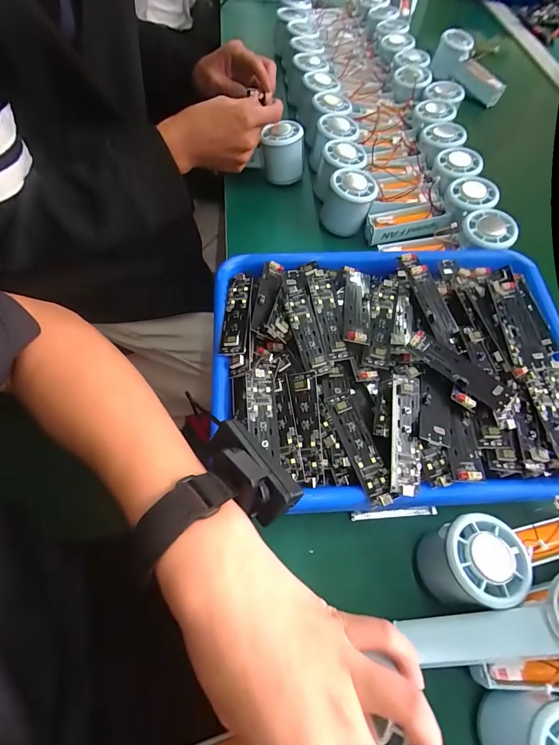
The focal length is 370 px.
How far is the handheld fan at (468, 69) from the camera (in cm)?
65.6
